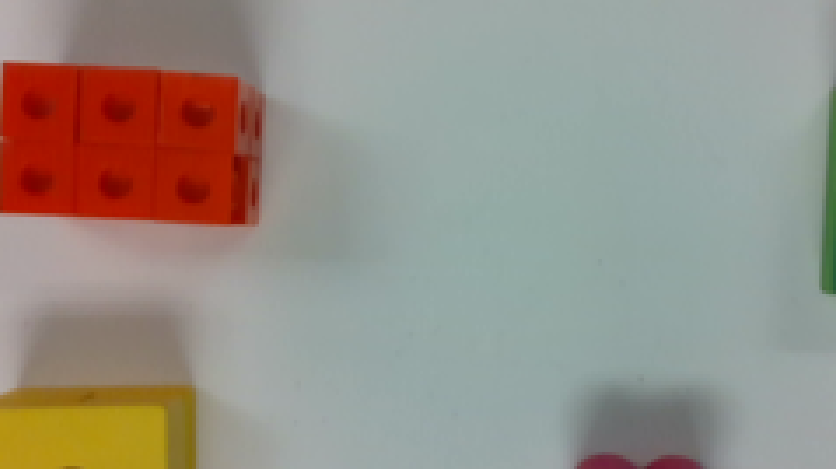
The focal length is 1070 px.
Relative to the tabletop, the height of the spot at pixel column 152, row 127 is 3.6 centimeters.
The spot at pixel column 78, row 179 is 3.6 centimeters above the tabletop.
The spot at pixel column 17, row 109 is 3.6 centimeters above the tabletop.
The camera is 31.1 centimeters above the tabletop.
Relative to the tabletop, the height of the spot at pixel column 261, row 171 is 0.0 centimeters.
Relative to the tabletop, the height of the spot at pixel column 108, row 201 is 3.7 centimeters.
